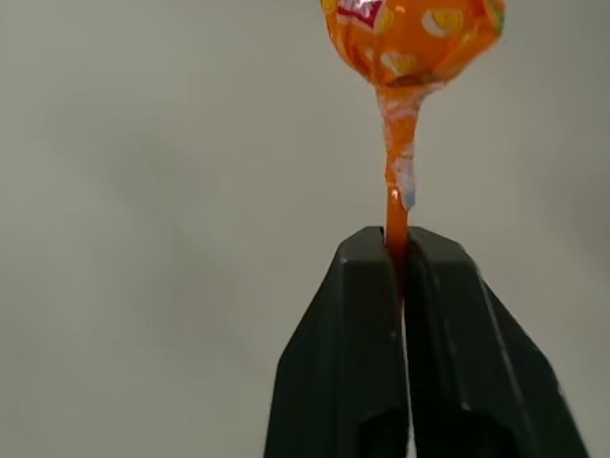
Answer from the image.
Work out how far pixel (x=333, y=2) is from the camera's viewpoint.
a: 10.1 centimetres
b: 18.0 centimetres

a: 10.1 centimetres

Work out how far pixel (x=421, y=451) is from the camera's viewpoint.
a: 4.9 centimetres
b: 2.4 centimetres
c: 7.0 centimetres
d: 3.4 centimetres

c: 7.0 centimetres

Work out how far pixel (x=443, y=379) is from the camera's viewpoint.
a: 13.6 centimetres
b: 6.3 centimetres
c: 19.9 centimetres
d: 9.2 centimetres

b: 6.3 centimetres

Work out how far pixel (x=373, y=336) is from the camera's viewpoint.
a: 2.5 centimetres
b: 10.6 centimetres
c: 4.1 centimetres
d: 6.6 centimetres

d: 6.6 centimetres

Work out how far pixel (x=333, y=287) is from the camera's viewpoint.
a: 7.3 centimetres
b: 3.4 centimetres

a: 7.3 centimetres

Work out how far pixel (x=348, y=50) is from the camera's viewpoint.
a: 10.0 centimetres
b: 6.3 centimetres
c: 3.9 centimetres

a: 10.0 centimetres

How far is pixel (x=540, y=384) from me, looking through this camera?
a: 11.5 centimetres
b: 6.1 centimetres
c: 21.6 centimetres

b: 6.1 centimetres

